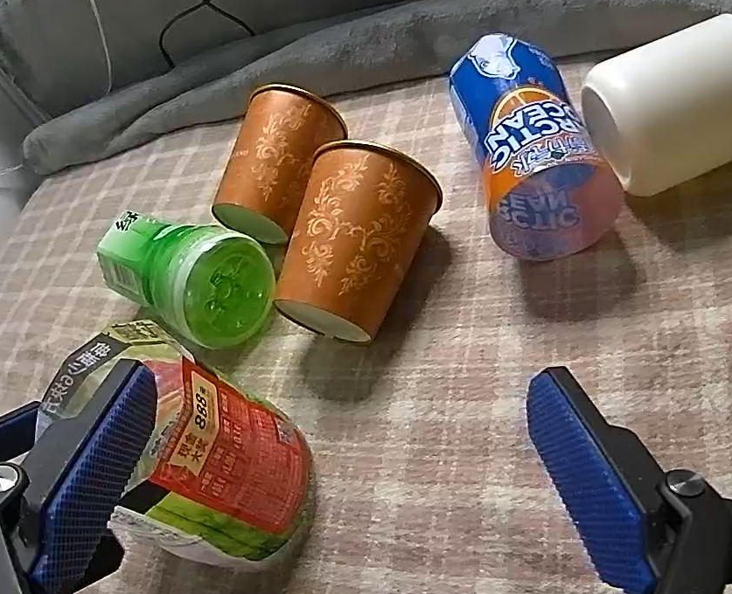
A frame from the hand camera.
Of the two, the green cup near (195, 273) and the white cup near (685, 103), which one is farther back?
the green cup
Of the two, the plaid cloth near (728, 374) and the surface at (687, 216), which one is farther back?
the surface at (687, 216)
Of the two, the surface at (500, 272) and the blue-orange cup near (536, 164), which one is farther back?
the surface at (500, 272)
Of the two, the surface at (145, 249) and the surface at (631, 271), which one is farther back?
the surface at (145, 249)
Of the two, the surface at (81, 485) and the surface at (563, 546), which one is farther back?
the surface at (563, 546)
Measure how far the white cup near (685, 103) and the blue-orange cup near (536, 164) are from each other.
about 8 cm
Using depth, how far is the plaid cloth near (728, 374) from the green cup near (195, 273)?
about 25 cm
